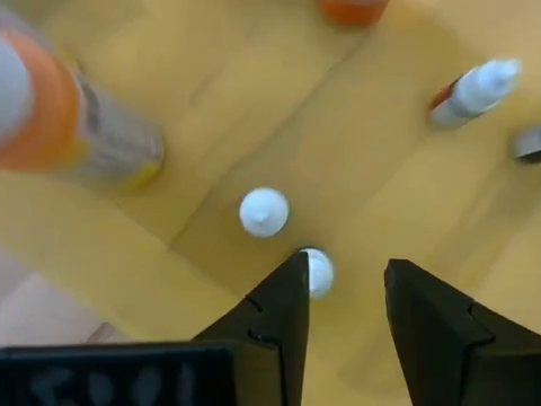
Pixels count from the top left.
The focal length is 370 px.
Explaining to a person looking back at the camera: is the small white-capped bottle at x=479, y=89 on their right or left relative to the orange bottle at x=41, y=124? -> left
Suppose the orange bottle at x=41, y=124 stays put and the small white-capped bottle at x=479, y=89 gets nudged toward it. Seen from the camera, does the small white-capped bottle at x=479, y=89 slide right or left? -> left
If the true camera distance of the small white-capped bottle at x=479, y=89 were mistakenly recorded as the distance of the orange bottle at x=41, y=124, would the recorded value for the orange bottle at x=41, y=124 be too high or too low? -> too high
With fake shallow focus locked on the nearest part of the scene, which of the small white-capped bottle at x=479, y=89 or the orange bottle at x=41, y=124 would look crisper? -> the orange bottle
